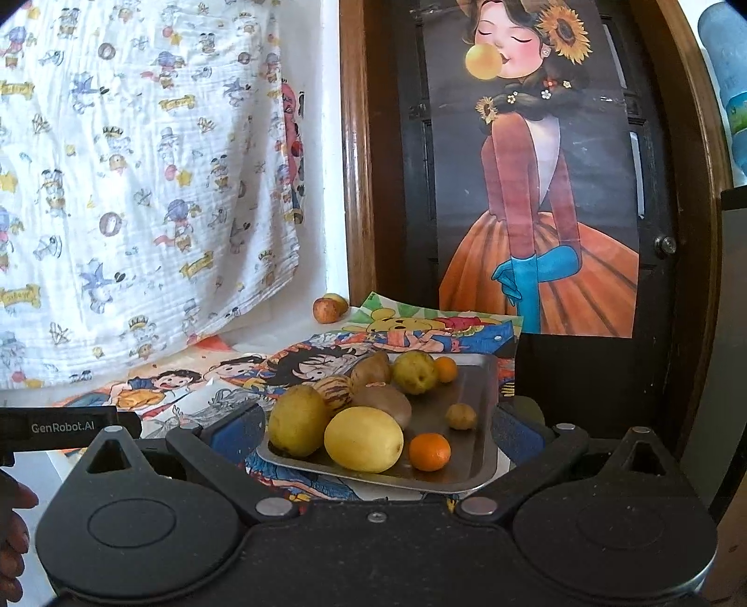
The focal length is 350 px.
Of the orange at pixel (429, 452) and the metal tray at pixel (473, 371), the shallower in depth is the orange.
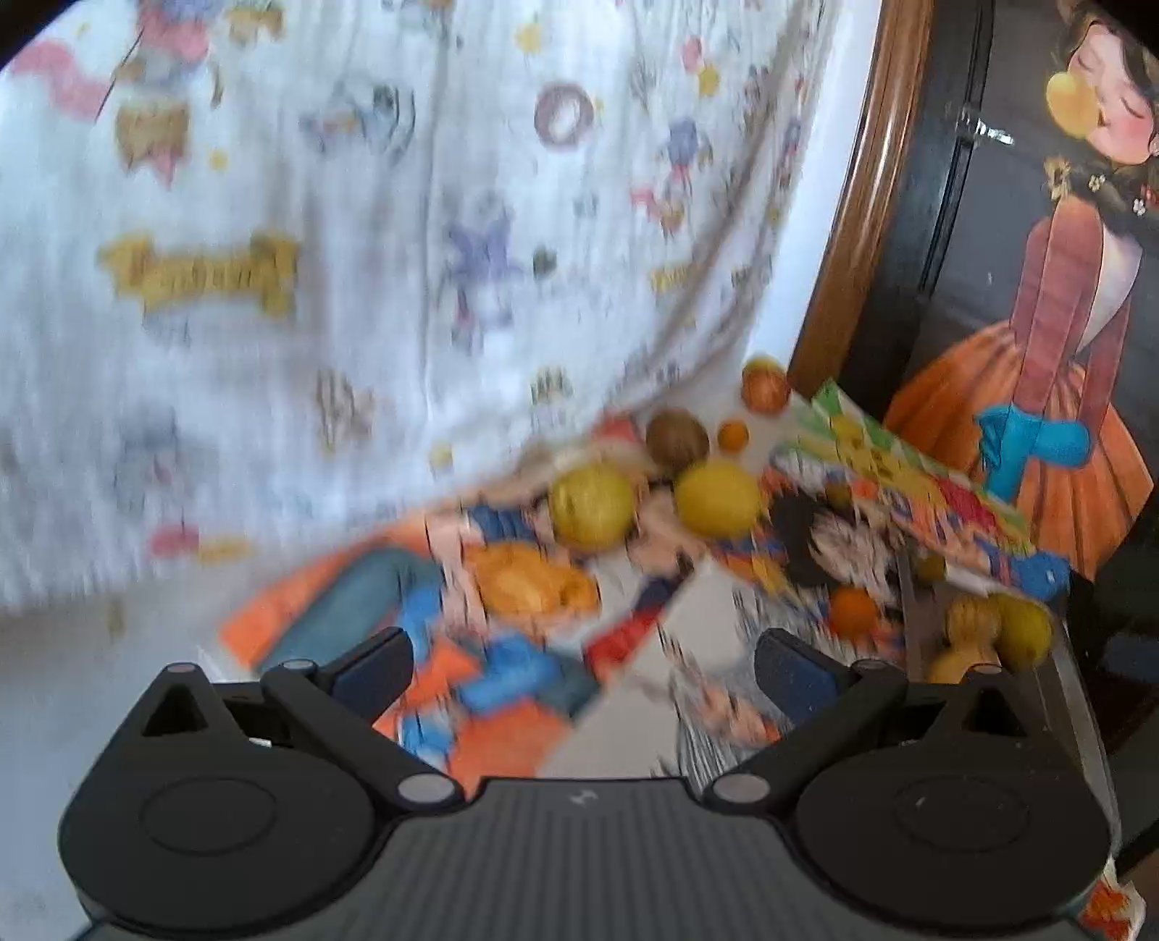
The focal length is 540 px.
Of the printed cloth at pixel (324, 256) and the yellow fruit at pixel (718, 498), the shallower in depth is the printed cloth.
